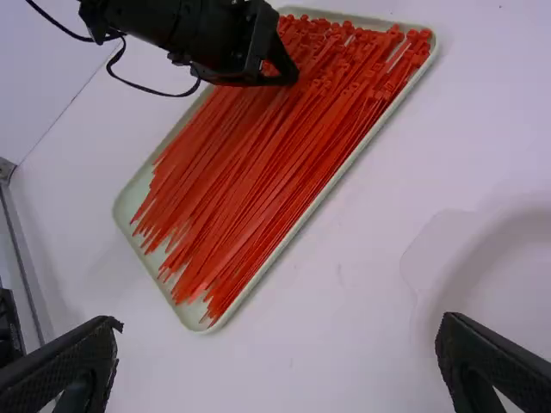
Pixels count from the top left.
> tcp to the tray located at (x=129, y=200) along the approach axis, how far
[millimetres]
342 mm
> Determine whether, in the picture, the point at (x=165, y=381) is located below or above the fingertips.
Below
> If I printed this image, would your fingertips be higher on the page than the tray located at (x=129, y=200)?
No
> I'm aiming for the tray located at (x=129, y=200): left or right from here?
Left
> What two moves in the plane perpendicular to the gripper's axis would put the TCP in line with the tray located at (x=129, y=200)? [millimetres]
Left 200 mm, down 112 mm
